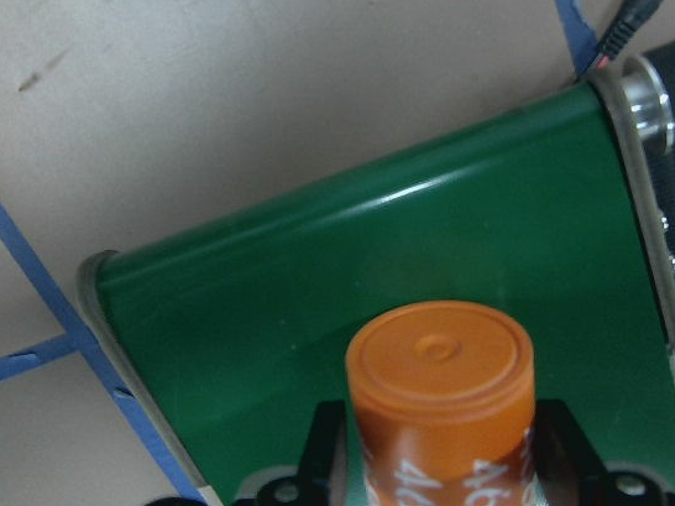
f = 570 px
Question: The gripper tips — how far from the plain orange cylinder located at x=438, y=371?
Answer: 3.3 centimeters from the fingertips.

